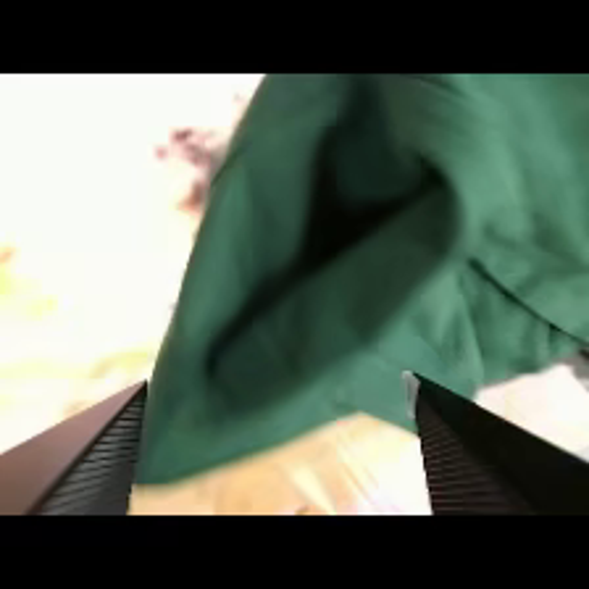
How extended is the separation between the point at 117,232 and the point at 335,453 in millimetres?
164

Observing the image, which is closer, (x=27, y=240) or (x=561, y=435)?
(x=27, y=240)

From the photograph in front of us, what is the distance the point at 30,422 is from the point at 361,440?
17.1 centimetres

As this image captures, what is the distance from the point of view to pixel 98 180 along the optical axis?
0.317m

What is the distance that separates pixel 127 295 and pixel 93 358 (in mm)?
36

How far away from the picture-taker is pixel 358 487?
364 millimetres

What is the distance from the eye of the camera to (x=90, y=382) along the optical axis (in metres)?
0.314

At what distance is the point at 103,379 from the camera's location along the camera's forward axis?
1.037 ft

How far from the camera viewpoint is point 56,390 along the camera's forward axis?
307mm

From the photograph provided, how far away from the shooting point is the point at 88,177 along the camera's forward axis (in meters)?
0.315

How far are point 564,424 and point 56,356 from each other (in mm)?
326

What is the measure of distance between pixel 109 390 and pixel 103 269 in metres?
0.061

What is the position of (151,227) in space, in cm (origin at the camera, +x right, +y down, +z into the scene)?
(-6.3, -4.0, 32.9)

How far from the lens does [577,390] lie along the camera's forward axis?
1.332 ft

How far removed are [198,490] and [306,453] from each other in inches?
2.33

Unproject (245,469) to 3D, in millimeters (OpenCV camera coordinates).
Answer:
(-14, 84, 319)

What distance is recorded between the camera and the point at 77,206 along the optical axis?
31.3cm

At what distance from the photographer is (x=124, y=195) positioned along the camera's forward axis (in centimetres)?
32.3

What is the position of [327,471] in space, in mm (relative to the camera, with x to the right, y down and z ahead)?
(30, 92, 346)

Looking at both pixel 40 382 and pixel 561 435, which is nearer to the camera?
pixel 40 382
